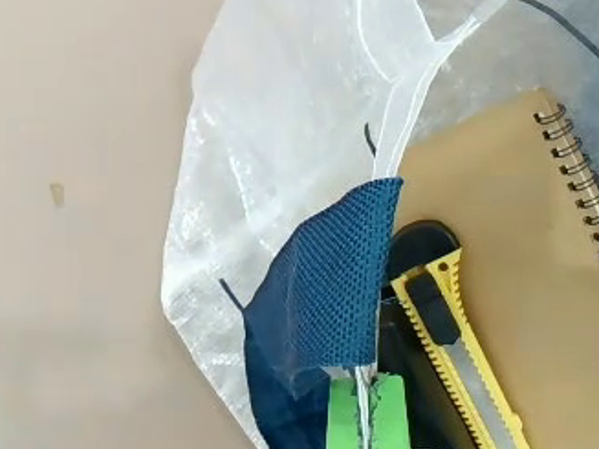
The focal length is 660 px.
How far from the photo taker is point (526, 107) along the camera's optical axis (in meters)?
0.193

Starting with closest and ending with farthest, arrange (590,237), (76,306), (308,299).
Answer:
(308,299) < (590,237) < (76,306)

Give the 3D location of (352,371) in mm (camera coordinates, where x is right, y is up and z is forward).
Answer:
(11, -30, 134)

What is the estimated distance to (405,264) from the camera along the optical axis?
0.220m

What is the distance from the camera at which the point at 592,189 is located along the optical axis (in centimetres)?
19.4

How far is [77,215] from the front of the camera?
346 mm

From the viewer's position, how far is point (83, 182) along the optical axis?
35.0cm

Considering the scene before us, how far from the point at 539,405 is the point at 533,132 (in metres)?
0.102

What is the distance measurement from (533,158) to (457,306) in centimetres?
5.8

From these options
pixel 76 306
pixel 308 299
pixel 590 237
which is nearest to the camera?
pixel 308 299

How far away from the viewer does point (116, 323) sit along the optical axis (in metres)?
0.338

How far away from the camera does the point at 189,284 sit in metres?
0.338

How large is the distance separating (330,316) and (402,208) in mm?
96

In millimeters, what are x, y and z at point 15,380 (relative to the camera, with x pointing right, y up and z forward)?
(-152, -78, 323)

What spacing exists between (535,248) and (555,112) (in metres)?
0.047

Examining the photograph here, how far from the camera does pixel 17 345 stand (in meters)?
0.327

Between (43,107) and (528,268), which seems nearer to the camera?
(528,268)

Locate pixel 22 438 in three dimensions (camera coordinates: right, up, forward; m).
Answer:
(-0.149, -0.108, 0.317)

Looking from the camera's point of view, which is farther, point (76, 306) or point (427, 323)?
point (76, 306)

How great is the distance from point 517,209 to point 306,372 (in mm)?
102

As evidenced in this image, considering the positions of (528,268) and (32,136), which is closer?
(528,268)

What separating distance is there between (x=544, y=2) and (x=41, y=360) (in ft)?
0.948

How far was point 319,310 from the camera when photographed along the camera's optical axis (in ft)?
0.451
